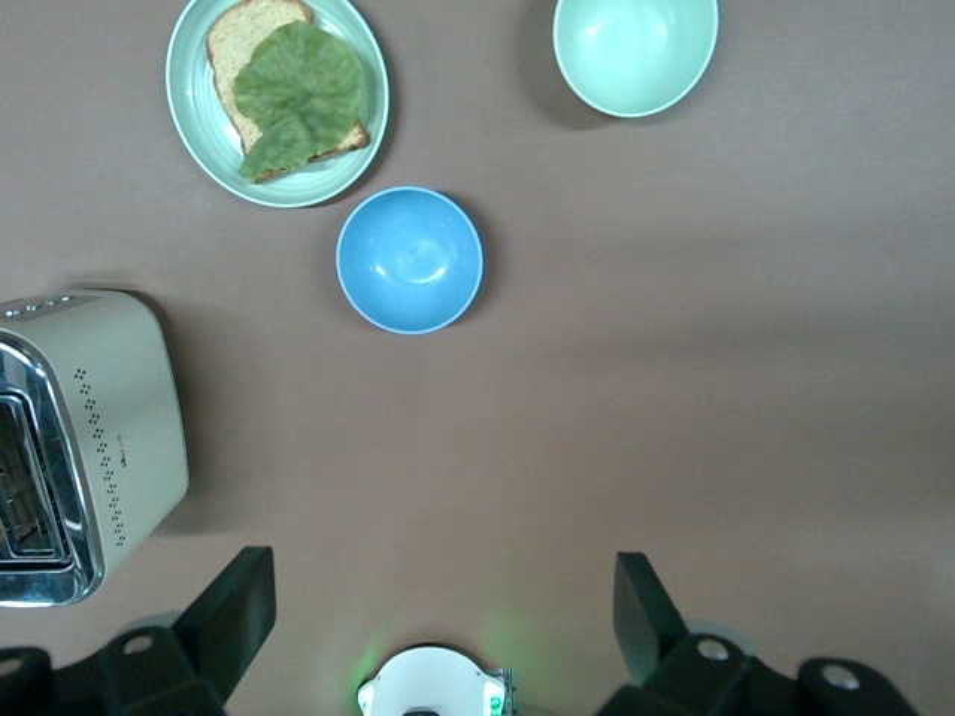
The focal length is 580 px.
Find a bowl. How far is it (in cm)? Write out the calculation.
Location: (409, 257)
Edges: (336, 260), (482, 260)
Span in the image = 482 - 336 = 146 px
Actual span ≈ 13.6 cm
Depth = focal length × actual span / span in the image = 580 × 13.6 / 146 = 54.0 cm
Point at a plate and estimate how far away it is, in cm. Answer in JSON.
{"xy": [211, 137], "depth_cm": 54.0}
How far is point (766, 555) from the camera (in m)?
0.683
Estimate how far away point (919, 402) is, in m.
0.625
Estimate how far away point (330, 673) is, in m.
0.740
